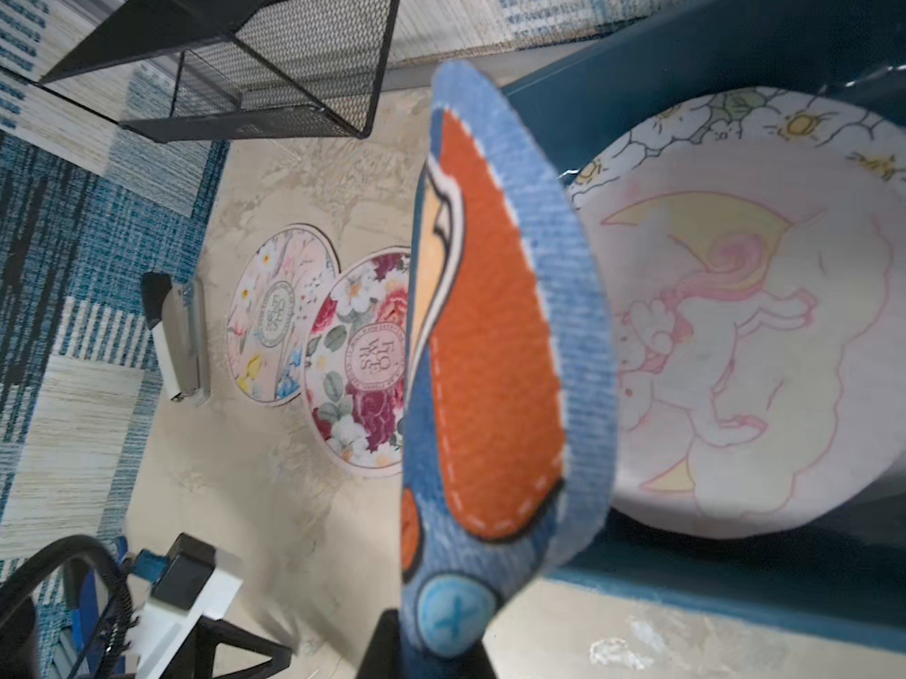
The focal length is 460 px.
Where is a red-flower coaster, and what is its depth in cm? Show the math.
Pixel: (357, 338)
Opposite edges: (352, 469), (358, 263)
Size in pixels = √((358 - 352)² + (469 - 263)²) = 206 px
Real size ≈ 17.2 cm
Distance = focal length × real size / size in pixels = 460 × 17.2 / 206 = 38.4 cm
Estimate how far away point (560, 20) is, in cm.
34.1
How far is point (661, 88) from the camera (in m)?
0.26
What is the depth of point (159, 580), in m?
0.28
